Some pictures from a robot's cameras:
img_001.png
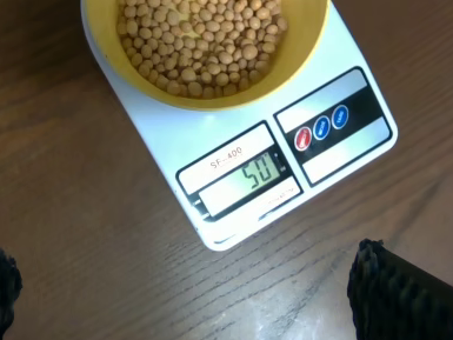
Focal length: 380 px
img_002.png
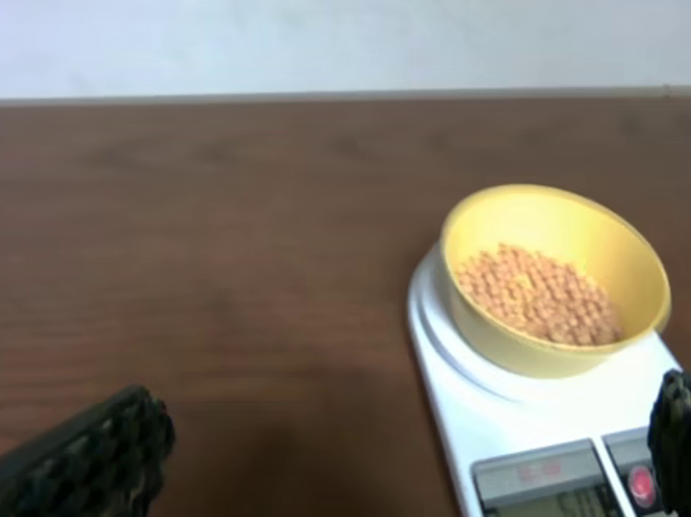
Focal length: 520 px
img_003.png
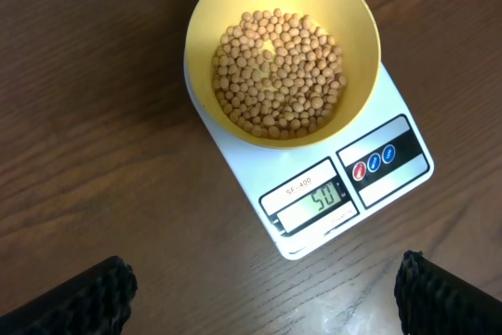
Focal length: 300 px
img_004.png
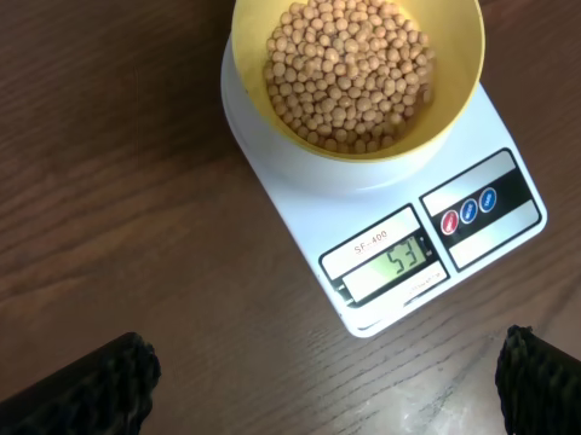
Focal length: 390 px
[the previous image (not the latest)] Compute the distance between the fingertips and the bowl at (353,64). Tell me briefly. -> Approximately 6.6 inches.
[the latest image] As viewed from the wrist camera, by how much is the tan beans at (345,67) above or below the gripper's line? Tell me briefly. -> Approximately 2.1 inches up.
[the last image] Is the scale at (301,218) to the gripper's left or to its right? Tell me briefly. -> Should be left.
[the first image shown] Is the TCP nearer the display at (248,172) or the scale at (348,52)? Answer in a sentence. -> The display is the nearer one.
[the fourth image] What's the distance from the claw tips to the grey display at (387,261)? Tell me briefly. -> Close to 6.1 inches.
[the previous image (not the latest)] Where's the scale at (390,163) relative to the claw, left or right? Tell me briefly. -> Right!
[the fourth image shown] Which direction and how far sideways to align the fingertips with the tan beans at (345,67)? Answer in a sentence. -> It's 0.3 inches to the right.
